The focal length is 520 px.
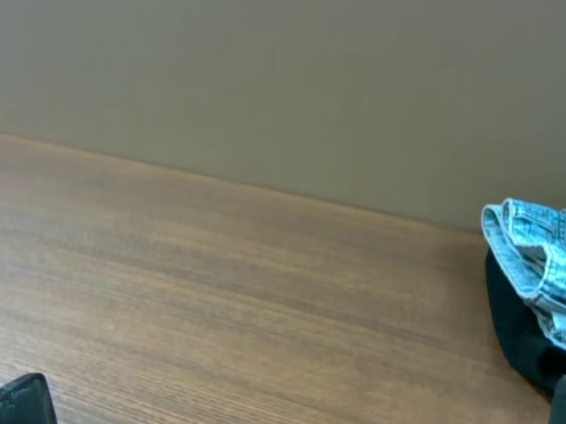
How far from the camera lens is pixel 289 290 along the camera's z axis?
45.8 centimetres

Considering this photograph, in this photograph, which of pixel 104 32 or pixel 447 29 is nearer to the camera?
pixel 447 29

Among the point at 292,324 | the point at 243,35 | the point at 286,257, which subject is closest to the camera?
the point at 292,324

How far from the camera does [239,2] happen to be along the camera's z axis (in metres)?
0.567

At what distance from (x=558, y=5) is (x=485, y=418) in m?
0.379

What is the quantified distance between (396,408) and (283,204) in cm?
31.8

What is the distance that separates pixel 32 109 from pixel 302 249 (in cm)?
45.0

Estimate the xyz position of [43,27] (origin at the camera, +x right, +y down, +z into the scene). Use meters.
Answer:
(-0.298, -0.231, 0.662)

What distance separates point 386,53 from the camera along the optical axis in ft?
1.775

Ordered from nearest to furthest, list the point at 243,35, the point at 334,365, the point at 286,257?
the point at 334,365
the point at 286,257
the point at 243,35

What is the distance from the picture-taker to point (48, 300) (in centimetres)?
41.8

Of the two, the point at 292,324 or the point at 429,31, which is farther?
the point at 429,31

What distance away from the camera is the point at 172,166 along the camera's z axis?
0.695 meters

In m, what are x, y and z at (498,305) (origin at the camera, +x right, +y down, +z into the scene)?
(0.190, 0.082, 0.445)

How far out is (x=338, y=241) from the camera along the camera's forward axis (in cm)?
54.9

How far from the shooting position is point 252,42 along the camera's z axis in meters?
0.583

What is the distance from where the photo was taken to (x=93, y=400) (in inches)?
13.03

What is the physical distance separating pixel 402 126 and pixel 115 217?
326 millimetres

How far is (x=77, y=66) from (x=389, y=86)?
397mm

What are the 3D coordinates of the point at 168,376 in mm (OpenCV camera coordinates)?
(-77, 111, 354)

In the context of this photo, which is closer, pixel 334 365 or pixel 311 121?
pixel 334 365

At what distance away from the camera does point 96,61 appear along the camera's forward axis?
66.0 centimetres

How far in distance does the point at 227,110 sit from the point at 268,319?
11.98 inches
